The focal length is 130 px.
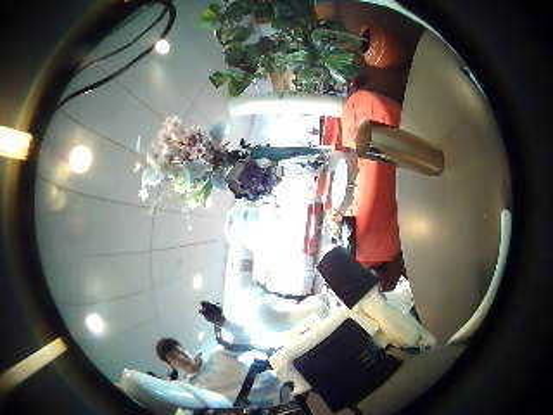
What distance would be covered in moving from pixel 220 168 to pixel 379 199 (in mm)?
1021

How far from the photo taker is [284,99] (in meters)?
2.387

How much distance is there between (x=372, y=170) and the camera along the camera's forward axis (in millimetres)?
808

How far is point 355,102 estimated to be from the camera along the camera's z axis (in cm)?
140.4

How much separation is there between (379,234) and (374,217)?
0.178 m

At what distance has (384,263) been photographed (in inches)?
43.35

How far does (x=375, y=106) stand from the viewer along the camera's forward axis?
0.913 meters

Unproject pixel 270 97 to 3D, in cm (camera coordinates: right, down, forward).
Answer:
(-6.3, -242.6, 245.1)

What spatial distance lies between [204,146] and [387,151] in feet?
1.445

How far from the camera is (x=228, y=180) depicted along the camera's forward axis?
0.891 ft

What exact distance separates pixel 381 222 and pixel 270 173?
0.985 meters

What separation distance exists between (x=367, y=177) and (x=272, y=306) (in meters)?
1.075

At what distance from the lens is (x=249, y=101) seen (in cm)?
260.3

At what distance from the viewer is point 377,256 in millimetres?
975

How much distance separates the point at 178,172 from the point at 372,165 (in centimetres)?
112.7

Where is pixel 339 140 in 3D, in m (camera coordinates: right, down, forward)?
(1.458, -1.393, 2.508)

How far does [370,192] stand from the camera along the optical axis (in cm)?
82.8

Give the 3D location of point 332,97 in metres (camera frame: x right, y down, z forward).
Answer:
(1.229, -2.206, 2.063)
